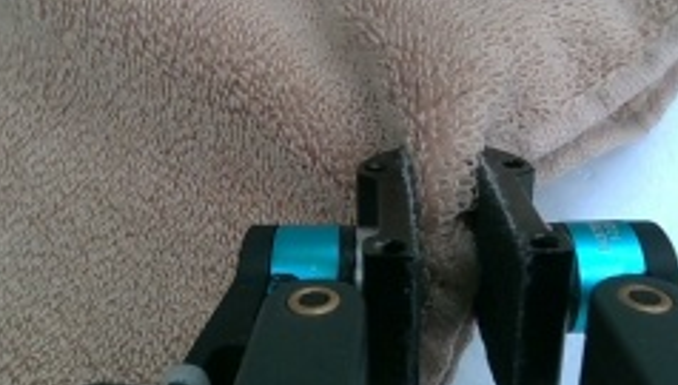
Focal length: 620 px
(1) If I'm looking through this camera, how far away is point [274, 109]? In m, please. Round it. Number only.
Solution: 0.12
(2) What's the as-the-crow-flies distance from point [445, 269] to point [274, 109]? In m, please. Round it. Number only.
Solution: 0.04
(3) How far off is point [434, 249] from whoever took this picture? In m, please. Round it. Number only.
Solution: 0.10
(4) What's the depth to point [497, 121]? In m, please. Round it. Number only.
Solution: 0.10
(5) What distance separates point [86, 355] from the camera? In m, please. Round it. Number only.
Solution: 0.11
